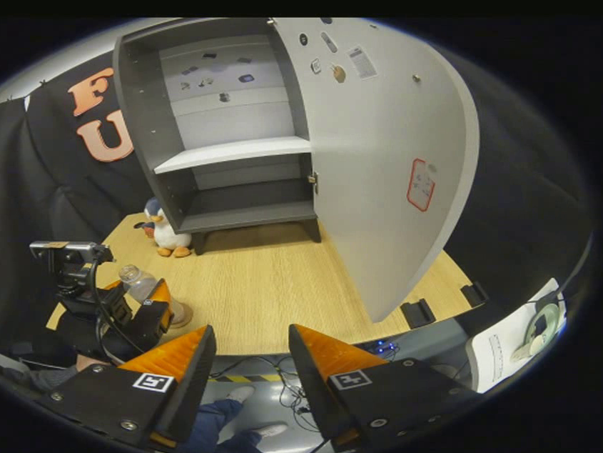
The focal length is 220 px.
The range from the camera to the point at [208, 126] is 63.1 centimeters.
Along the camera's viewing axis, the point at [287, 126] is 71.6 centimeters out.
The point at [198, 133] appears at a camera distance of 63.5 centimeters.
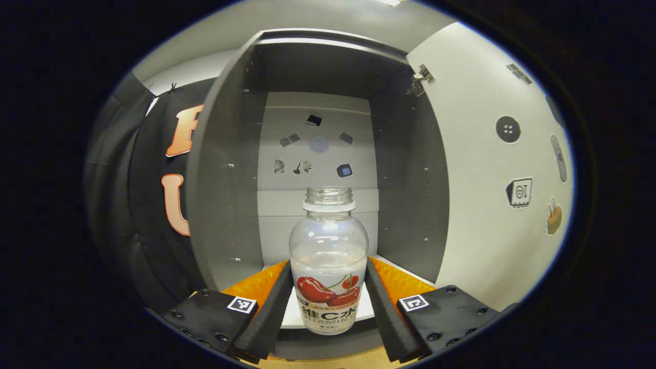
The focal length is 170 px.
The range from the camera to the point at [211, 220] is 15.1 centimeters.
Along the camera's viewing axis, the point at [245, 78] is 20.2 centimeters out.
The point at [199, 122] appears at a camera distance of 12.2 centimeters.
